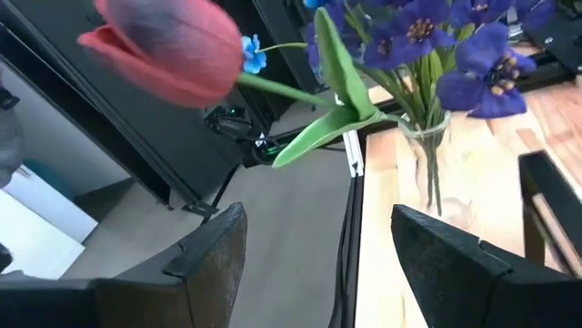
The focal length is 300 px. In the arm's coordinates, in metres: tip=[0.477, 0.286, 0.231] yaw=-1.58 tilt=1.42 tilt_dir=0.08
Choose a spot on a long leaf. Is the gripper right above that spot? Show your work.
Long leaf: pixel (338, 122)
Where the gripper would land: below the picture
Gap right in the picture ≈ 0.013 m
Gap up in the picture ≈ 0.093 m
Picture right, in the arm's axes = (cos(yaw), sin(yaw)) = (cos(-1.58), sin(-1.58)) = (-0.009, -1.000)
Picture up, in the arm's axes = (-sin(yaw), cos(yaw)) = (1.000, -0.009)
Move = gap right × picture right + gap up × picture up = 0.013 × (-0.009, -1.000) + 0.093 × (1.000, -0.009) = (0.093, -0.014) m
Goal = tip + move = (0.477, 0.286) + (0.093, -0.014) = (0.570, 0.272) m
Distance to move = √(0.093² + (-0.014)²) = 0.094 m
Lined up (within 0.02 m)? 0.094 ≥ 0.02, so no
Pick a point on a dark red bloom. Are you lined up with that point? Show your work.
Dark red bloom: pixel (166, 41)
Where the gripper would land: below the picture
Gap right in the picture ≈ -0.022 m
Gap up in the picture ≈ 0.026 m
Picture right, in the arm's axes = (cos(yaw), sin(yaw)) = (cos(-1.58), sin(-1.58)) = (-0.009, -1.000)
Picture up, in the arm's axes = (-sin(yaw), cos(yaw)) = (1.000, -0.009)
Move = gap right × picture right + gap up × picture up = -0.022 × (-0.009, -1.000) + 0.026 × (1.000, -0.009) = (0.026, 0.022) m
Goal = tip + move = (0.477, 0.286) + (0.026, 0.022) = (0.503, 0.308) m
Distance to move = √(0.026² + 0.022²) = 0.034 m
Lined up (within 0.02 m)? 0.034 ≥ 0.02, so no
